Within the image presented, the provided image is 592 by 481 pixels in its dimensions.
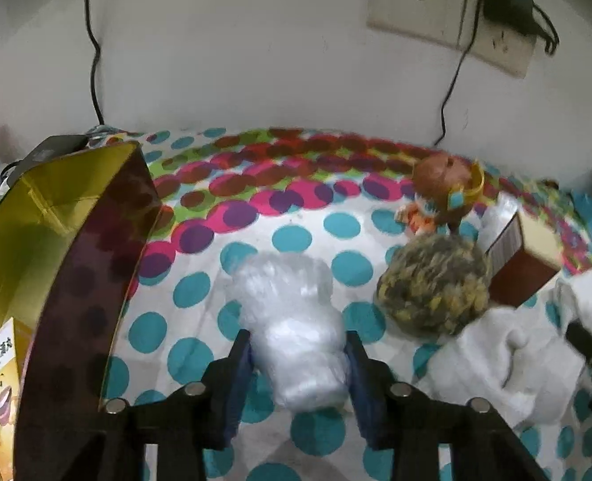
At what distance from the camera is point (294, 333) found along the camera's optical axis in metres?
0.098

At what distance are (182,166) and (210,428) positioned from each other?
0.213 meters

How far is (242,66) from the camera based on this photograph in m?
0.220

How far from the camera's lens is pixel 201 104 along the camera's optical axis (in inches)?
9.94

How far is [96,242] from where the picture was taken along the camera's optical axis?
11.1 centimetres

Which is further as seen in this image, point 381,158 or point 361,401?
point 381,158

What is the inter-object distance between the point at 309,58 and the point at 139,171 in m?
0.175

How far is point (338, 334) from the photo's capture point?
10.1cm

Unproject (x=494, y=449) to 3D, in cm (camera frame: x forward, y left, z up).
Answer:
(4.3, -5.6, -5.6)

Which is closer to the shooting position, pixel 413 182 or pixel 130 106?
pixel 413 182

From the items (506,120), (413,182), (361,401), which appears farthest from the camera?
(506,120)

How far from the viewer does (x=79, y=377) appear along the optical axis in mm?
86

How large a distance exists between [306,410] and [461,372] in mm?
60

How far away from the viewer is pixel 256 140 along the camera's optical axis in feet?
0.810

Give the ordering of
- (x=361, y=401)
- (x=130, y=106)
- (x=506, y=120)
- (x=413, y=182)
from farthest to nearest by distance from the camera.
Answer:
(x=130, y=106)
(x=506, y=120)
(x=413, y=182)
(x=361, y=401)

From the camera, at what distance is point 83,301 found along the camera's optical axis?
9.9 cm

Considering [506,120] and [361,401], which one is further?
[506,120]

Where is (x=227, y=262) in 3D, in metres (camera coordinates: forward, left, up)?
(0.156, 0.040, -0.012)

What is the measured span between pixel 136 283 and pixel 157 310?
0.085 feet

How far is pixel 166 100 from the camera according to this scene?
0.248 meters

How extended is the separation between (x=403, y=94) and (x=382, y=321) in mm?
213

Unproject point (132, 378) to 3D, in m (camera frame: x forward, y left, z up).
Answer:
(0.108, 0.084, -0.068)
